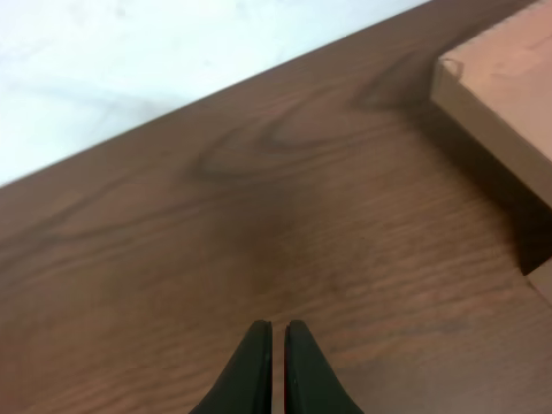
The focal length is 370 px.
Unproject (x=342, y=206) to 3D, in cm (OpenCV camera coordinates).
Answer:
(6.5, -0.1, 36.9)

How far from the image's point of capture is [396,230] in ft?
1.139

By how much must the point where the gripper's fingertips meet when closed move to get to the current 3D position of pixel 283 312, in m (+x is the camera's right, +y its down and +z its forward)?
(0.008, 0.061, 0.240)

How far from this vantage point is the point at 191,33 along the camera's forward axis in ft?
1.293

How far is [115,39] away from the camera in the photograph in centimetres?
37.1

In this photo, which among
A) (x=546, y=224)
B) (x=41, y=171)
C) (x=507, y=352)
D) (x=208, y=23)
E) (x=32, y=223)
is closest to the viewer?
(x=507, y=352)

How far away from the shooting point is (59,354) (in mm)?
358

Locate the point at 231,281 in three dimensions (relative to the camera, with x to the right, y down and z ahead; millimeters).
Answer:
(-42, 71, 357)

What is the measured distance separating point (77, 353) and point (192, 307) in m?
0.121

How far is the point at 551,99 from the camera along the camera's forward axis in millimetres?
266

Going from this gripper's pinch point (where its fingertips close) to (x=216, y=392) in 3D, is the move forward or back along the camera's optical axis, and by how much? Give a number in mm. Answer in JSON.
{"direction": "back", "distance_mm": 35}

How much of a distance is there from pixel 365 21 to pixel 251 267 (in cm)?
33.2

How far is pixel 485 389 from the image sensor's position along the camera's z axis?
279 mm

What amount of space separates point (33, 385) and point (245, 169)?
0.294 metres

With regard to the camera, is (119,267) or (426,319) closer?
(426,319)

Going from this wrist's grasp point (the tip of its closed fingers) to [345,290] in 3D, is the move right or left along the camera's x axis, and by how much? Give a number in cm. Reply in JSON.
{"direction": "right", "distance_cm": 6.3}

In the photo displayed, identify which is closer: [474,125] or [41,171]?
[474,125]

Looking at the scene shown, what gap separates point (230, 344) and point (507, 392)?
22.1 cm

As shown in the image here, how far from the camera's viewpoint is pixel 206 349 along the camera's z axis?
0.334m

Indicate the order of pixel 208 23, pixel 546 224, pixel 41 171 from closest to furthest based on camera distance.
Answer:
pixel 546 224
pixel 208 23
pixel 41 171

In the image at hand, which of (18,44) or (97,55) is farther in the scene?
(97,55)

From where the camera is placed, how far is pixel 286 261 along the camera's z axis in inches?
13.97

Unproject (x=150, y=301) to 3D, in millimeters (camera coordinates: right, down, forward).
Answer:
(-123, 93, 364)

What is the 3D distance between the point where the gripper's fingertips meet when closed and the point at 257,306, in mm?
254

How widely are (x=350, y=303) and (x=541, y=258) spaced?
165 millimetres

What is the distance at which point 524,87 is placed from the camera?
27.5 cm

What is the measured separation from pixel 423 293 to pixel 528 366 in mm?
89
